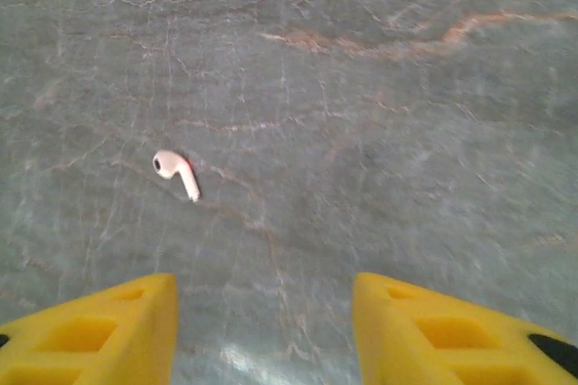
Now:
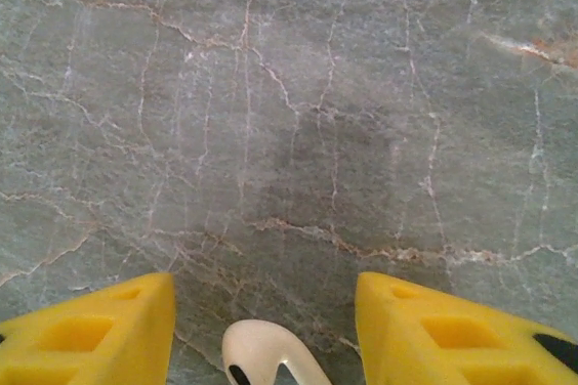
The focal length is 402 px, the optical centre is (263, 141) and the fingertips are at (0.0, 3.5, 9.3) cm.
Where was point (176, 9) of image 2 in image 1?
[139, 36]
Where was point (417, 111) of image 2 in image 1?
[236, 67]
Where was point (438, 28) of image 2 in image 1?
[242, 32]
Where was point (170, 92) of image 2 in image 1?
[138, 71]
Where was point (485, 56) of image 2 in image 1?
[261, 42]
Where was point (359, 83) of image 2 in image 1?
[213, 58]
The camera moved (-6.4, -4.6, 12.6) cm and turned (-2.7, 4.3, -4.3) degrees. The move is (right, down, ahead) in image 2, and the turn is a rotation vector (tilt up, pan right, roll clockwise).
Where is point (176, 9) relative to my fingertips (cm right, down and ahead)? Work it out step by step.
Match in image 1: (139, 36)
Lens distortion: small
With the camera's turn undone = (139, 36) rotated by (2.7, -4.3, 4.3) degrees = (112, 2)
Disparity in x = 112 − 176 = -64 px
Pixels from centre = 112 − 263 = -151 px
Depth = (focal length × move right − pixels from centre × move ahead) ÷ disparity = (402 × (-6.4) − (-151) × 12.6) ÷ (-64) = (-2572.8 − (-1902.6)) ÷ (-64) = -670.2 ÷ (-64) = 10.5 cm
Right of the camera = (x − centre x) × depth ÷ focal length = (176 − 263) × 10.5 ÷ 402 = -2.3 cm
Down from the camera = (y − centre y) × depth ÷ focal length = (9 − 141) × 10.5 ÷ 402 = -3.4 cm
Offset = (right, down, depth) − fingertips = (-2.3, -3.4, 10.5) − (0.0, 3.5, 9.3) = (-2.3, -6.9, 1.2) cm
Would closing now pinch that exact spot? no
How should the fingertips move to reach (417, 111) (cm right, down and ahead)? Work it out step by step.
Match in image 1: (236, 67)
Lens distortion: small
With the camera's turn undone = (236, 67) rotated by (2.7, -4.3, 4.3) degrees = (212, 44)
Disparity in x = 212 − 417 = -205 px
Pixels from centre = 212 − 263 = -51 px
Depth = (focal length × move right − pixels from centre × move ahead) ÷ disparity = (402 × (-6.4) − (-51) × 12.6) ÷ (-205) = (-2572.8 − (-642.6)) ÷ (-205) = -1930.2 ÷ (-205) = 9.4 cm
Right of the camera = (x − centre x) × depth ÷ focal length = (417 − 263) × 9.4 ÷ 402 = 3.6 cm
Down from the camera = (y − centre y) × depth ÷ focal length = (111 − 141) × 9.4 ÷ 402 = -0.7 cm
Offset = (right, down, depth) − fingertips = (3.6, -0.7, 9.4) − (0.0, 3.5, 9.3) = (3.6, -4.2, 0.1) cm
Would closing now pinch that exact spot? no
